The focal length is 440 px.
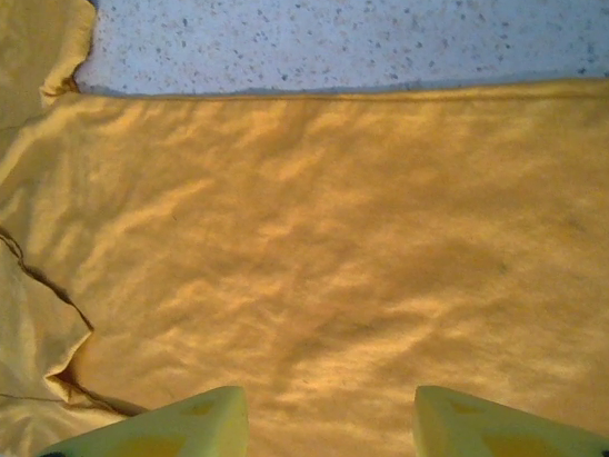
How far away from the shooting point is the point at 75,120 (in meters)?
0.323

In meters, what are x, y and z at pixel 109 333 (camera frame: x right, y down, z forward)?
(-0.146, 0.078, 0.327)

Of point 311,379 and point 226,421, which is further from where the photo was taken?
point 311,379

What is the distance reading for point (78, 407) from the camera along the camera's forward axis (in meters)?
0.351

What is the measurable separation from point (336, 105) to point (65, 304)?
0.281 meters

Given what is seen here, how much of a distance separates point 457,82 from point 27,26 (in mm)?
337

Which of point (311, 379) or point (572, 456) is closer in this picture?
point (572, 456)

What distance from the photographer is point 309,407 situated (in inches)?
9.16

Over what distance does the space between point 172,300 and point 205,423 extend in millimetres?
222

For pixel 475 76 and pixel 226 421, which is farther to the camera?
pixel 475 76

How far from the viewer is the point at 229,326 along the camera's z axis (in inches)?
10.16

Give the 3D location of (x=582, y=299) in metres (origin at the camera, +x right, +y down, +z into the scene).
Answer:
(0.105, 0.027, 0.158)

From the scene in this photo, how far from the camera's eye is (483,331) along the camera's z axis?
17.8 centimetres

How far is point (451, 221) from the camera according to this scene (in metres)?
0.180

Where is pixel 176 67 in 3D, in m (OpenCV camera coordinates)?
(-0.076, -0.095, 0.264)

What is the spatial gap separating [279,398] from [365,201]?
124 mm

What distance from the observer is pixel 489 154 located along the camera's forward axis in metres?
0.171

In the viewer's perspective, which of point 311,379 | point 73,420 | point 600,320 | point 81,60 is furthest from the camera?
point 73,420

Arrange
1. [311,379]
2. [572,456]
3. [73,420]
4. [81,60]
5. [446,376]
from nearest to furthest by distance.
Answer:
[572,456] < [446,376] < [311,379] < [81,60] < [73,420]

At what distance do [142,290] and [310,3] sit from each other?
208 millimetres

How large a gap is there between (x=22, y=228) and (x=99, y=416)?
0.173 meters

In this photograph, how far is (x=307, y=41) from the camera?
0.214m

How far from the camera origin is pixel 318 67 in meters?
0.212
